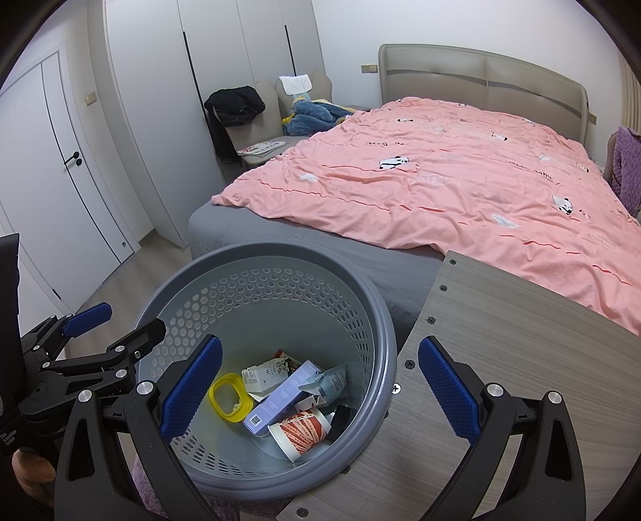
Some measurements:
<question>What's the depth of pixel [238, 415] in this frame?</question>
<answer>31.4 centimetres</answer>
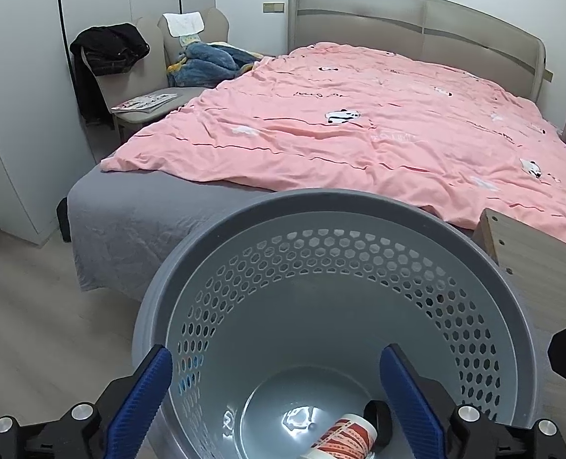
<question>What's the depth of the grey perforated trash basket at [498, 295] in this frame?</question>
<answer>18.9 centimetres</answer>
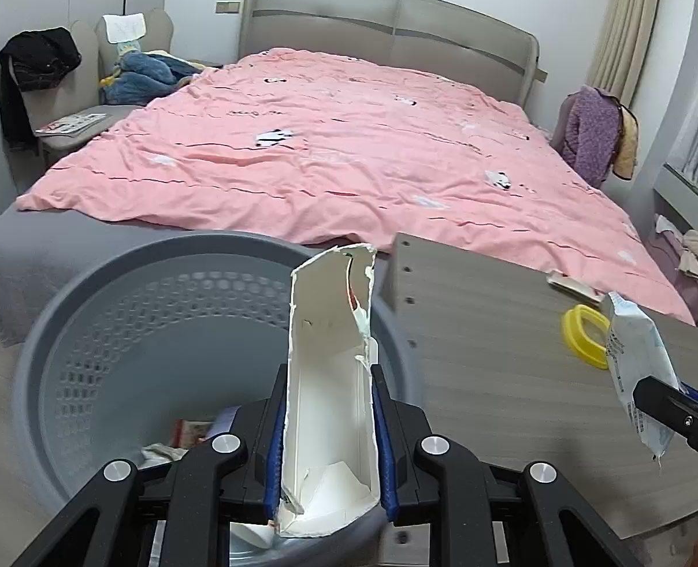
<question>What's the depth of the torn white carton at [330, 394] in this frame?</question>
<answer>9.6 centimetres</answer>
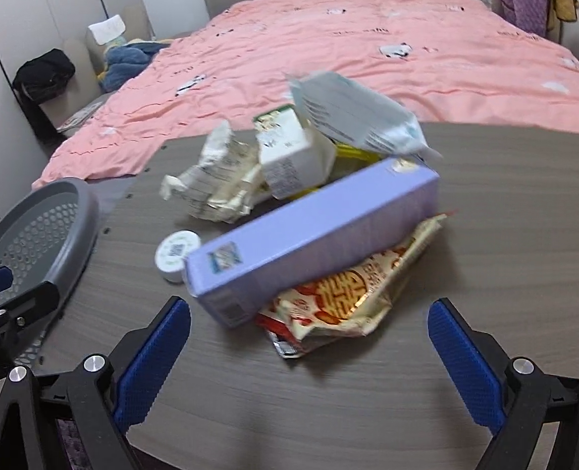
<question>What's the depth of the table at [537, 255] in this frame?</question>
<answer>15.6 centimetres</answer>
